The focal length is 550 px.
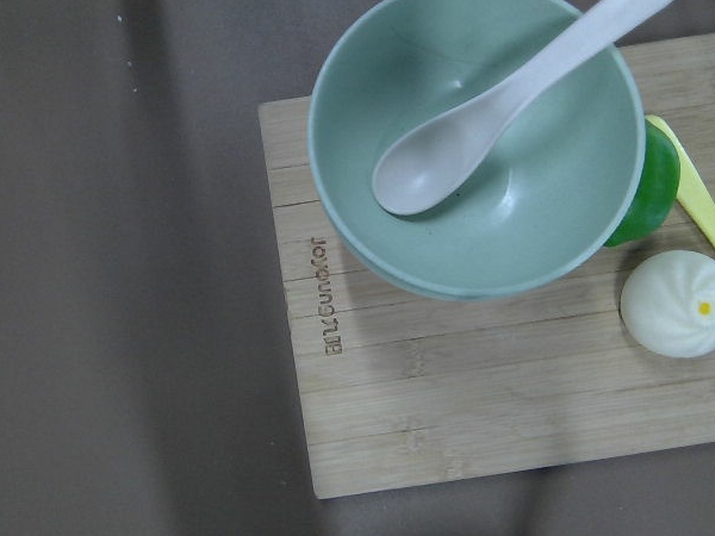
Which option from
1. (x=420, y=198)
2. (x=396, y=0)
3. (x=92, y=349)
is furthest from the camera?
(x=92, y=349)

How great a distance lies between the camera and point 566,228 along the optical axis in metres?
0.24

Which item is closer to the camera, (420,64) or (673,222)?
(420,64)

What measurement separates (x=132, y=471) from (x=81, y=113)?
22.6 cm

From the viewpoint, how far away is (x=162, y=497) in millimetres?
340

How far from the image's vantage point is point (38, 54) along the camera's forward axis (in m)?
0.34

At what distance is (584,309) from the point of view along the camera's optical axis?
330 mm

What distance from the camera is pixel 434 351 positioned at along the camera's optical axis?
0.33 meters

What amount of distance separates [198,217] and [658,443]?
0.31m

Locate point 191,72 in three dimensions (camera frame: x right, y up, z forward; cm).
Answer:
(-10.4, 12.3, 34.2)

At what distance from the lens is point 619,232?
0.29 meters

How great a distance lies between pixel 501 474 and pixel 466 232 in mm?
160

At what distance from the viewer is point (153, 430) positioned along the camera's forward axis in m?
0.34

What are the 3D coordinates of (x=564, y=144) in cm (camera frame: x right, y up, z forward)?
(9.8, 5.9, 26.2)

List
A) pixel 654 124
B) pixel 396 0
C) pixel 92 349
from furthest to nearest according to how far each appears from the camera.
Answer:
pixel 92 349 > pixel 654 124 > pixel 396 0

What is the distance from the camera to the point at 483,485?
336 mm

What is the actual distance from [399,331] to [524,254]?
0.348 ft

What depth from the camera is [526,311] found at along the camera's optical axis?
33.0cm

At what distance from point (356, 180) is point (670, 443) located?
24.6 cm

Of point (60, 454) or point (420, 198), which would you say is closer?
point (420, 198)

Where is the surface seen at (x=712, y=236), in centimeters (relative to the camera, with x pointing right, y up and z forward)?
(20.5, 1.8, 32.1)

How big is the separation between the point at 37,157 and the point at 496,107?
28.1 centimetres
